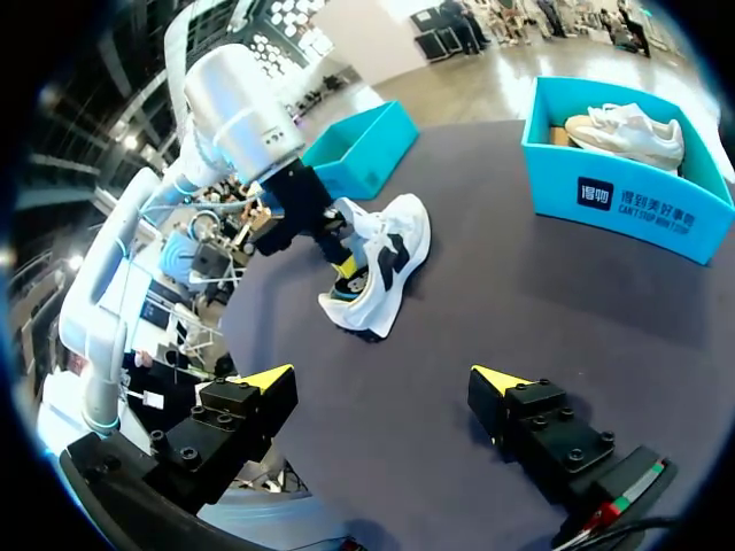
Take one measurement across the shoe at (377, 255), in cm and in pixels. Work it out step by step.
Real size ≈ 21.1 cm
Edge pixels: (364, 331), (385, 209)
Apparent size = √((385 − 364)² + (331 − 209)²) = 124 px
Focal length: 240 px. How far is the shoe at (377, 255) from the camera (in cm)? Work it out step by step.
Depth = focal length × real size / apparent size = 240 × 21.1 / 124 = 40.8 cm
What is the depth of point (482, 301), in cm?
33.8
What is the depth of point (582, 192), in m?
0.234
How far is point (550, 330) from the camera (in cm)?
26.1
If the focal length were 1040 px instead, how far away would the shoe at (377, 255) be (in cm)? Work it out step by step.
Depth = focal length × real size / apparent size = 1040 × 21.1 / 124 = 177.0 cm
